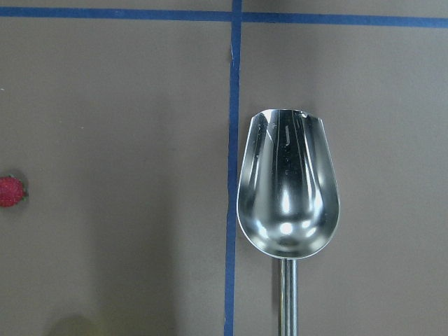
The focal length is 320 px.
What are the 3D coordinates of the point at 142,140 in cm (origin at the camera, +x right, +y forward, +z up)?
(-8.6, 33.9, 2.8)

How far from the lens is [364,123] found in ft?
1.124

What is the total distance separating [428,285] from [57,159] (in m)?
0.421

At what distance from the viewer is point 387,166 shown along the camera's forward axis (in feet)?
1.133

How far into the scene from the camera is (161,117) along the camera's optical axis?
1.110 ft

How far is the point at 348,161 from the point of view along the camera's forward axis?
0.345 m

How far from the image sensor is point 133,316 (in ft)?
1.144

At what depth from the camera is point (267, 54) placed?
33.7 cm

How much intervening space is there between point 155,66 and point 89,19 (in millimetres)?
82

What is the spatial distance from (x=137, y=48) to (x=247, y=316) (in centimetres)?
30.8

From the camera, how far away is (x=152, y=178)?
1.120 ft

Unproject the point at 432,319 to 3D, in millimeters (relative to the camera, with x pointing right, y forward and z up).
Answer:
(229, 354, -168)

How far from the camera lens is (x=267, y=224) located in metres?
0.324

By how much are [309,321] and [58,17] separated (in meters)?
0.416

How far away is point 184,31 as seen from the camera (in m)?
0.334

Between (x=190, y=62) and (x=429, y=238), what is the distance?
1.044 ft

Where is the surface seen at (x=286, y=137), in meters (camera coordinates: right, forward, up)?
(0.063, 0.328, 0.030)

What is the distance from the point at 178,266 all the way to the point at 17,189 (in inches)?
7.15
